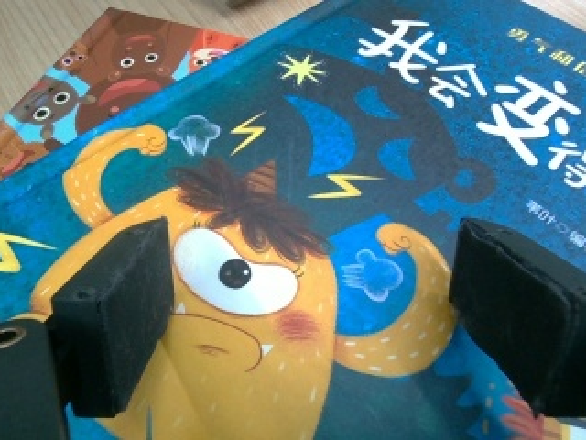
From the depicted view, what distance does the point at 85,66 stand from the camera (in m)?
0.16

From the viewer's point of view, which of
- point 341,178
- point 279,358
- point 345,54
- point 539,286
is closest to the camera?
point 539,286

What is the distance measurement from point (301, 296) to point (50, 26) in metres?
0.20

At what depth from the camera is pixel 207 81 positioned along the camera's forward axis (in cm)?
14.3

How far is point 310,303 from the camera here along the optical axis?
0.10 metres

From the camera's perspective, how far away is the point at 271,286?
0.346 feet

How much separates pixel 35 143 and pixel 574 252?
0.17 m

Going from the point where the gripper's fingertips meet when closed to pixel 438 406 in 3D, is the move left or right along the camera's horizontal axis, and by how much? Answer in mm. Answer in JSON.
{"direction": "right", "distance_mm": 29}

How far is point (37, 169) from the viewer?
12.3cm

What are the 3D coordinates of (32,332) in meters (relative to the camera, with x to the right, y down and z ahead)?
(-0.038, 0.017, 0.057)

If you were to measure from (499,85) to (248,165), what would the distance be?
0.10 metres

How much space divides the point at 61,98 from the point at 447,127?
0.14 metres

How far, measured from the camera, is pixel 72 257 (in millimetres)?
108

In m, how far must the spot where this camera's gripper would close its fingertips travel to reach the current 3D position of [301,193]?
0.02

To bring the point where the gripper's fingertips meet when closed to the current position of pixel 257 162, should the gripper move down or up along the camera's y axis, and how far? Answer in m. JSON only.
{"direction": "up", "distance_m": 0.025}

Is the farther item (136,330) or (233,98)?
(233,98)

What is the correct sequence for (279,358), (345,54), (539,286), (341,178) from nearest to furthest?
(539,286) → (279,358) → (341,178) → (345,54)

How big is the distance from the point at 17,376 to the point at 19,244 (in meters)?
0.08

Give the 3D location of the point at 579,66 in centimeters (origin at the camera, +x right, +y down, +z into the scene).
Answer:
(10.7, -5.7, 15.1)

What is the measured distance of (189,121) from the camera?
0.438 ft

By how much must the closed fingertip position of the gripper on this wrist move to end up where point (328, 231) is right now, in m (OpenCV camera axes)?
(0.005, -0.003, 0.001)

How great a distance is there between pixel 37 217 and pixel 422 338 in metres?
0.11

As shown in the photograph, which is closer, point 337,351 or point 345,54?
point 337,351

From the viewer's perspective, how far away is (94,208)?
116 millimetres

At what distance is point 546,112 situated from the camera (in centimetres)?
13.9

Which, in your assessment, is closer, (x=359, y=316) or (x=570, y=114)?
(x=359, y=316)

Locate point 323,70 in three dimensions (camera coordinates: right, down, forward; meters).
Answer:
(0.011, -0.055, 0.147)
